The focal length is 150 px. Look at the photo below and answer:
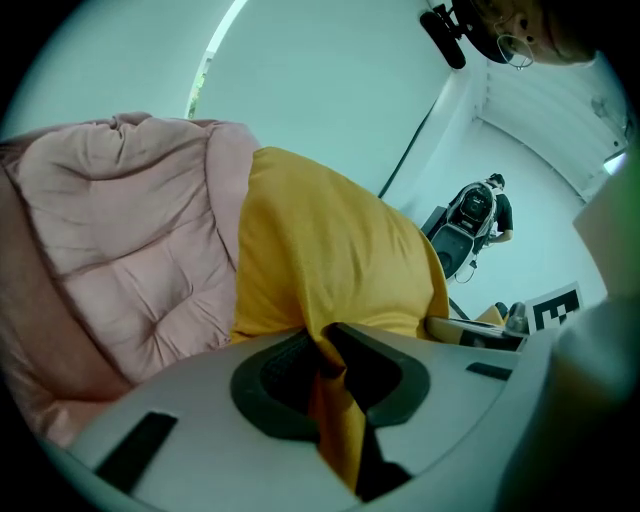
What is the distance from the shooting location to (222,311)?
29.4cm

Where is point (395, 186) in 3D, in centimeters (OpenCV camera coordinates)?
(81.7, -75.2, 152.4)

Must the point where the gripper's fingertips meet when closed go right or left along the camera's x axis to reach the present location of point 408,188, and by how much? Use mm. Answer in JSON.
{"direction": "right", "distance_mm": 919}

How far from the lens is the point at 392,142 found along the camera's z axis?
1.10 m

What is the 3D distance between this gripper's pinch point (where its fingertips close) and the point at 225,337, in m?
0.31

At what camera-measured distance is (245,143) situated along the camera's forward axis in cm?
31.1

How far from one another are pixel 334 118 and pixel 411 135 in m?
1.04

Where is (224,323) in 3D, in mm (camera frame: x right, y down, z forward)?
(-223, 160, 287)

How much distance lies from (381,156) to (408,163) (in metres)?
0.48

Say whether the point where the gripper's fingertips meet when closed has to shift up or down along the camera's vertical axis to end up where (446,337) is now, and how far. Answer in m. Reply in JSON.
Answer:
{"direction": "down", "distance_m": 0.036}

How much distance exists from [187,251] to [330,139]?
925mm

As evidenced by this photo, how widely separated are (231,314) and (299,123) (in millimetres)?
863

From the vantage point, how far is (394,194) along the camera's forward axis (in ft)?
5.08

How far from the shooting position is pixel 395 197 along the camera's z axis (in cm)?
155.0

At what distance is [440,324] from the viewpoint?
13.1 centimetres

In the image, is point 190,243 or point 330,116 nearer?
point 190,243

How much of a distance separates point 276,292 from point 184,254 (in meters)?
0.30

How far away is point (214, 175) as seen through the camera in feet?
0.92

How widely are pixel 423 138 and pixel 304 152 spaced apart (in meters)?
1.41

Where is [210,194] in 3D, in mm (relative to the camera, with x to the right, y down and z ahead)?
(-264, -137, 291)

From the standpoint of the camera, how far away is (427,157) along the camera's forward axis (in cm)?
122.2

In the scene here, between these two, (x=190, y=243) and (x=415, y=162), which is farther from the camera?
(x=415, y=162)

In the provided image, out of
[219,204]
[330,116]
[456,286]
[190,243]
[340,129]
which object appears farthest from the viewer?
[456,286]

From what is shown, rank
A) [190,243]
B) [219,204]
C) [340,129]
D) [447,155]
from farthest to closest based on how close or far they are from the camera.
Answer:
[447,155] > [340,129] > [219,204] > [190,243]

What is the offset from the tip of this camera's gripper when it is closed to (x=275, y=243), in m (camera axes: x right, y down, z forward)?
(-0.041, -0.060, -0.009)

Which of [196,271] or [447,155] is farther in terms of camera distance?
[447,155]

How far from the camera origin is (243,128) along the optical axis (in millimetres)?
312
